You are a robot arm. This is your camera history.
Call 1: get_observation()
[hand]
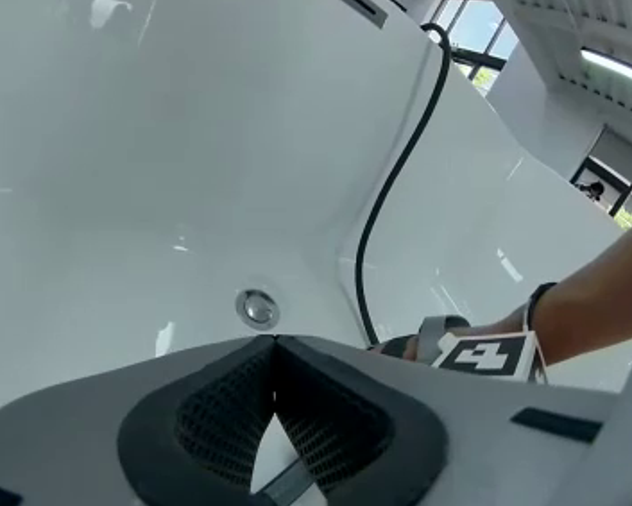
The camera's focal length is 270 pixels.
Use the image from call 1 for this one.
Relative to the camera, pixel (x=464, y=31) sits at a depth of 17 feet.
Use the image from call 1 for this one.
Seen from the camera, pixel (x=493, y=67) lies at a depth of 16 feet.
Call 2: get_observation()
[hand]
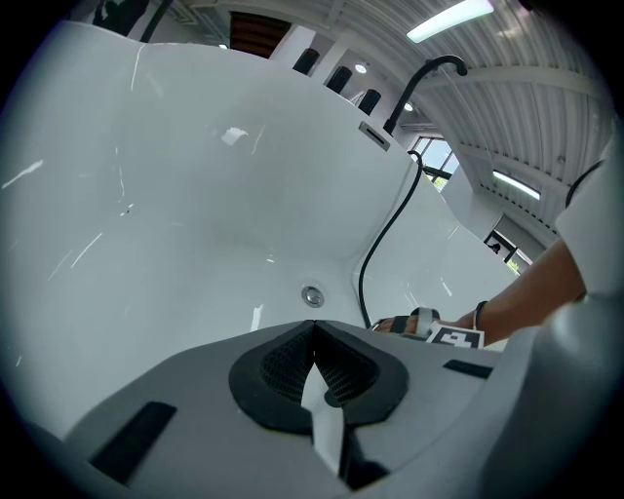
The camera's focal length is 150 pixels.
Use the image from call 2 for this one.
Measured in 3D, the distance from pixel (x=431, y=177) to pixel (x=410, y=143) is 8 feet.
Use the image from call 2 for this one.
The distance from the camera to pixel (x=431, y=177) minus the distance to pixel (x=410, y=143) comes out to -3 feet.
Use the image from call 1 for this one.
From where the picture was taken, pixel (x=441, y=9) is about 19 feet away.
